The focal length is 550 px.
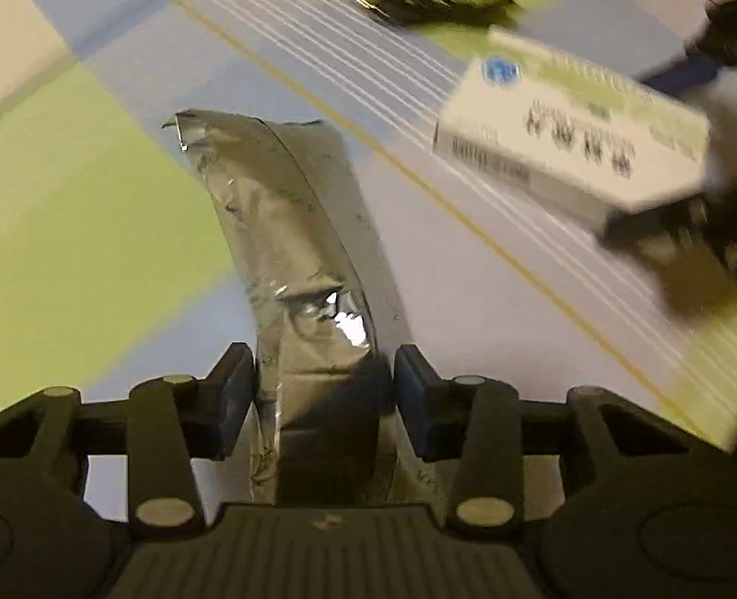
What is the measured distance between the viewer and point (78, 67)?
0.26 metres

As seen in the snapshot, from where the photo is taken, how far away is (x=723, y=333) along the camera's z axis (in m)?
0.22

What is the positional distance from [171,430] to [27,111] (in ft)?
0.83

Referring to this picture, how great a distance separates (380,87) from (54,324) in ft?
0.63

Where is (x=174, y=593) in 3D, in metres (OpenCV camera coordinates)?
(-0.020, 0.032, 0.050)

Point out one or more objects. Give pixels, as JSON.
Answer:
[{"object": "foil pouch", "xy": [302, 224]}]

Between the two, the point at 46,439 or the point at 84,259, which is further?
the point at 84,259

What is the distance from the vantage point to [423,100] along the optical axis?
256mm

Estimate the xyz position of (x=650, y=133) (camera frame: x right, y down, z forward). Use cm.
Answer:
(12.9, -7.0, 21.5)

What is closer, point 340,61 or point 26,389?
point 26,389

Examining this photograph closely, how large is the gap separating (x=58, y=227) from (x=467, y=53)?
228mm

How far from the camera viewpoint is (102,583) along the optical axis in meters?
0.05

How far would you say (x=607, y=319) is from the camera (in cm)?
21.9

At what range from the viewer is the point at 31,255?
217mm

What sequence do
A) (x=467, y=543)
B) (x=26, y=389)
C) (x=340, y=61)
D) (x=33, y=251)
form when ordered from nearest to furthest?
(x=467, y=543), (x=26, y=389), (x=33, y=251), (x=340, y=61)

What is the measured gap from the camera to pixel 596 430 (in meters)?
0.08

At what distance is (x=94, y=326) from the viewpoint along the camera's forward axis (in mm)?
209

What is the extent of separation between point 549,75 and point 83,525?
24.6 cm
